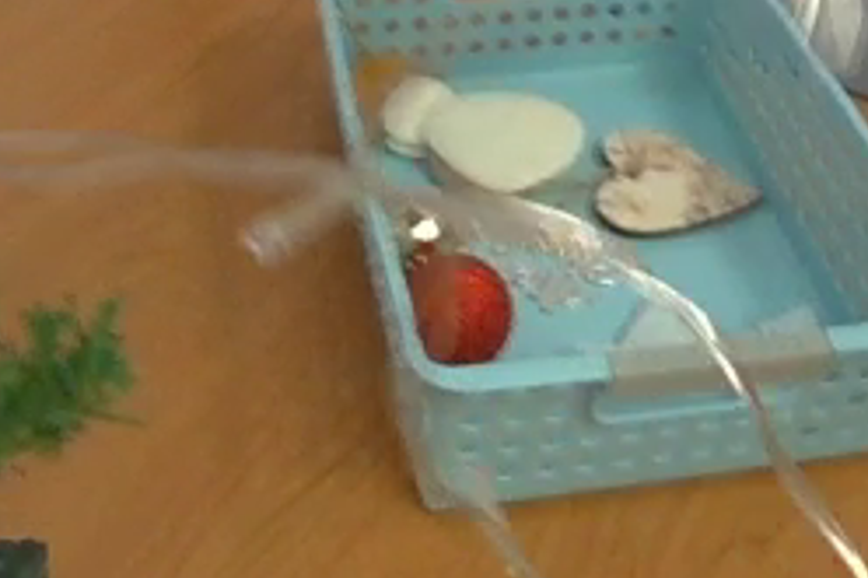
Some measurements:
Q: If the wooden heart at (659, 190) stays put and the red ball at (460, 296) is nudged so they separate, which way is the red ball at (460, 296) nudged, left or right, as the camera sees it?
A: left
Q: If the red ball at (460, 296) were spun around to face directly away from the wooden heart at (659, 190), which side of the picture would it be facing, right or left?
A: left
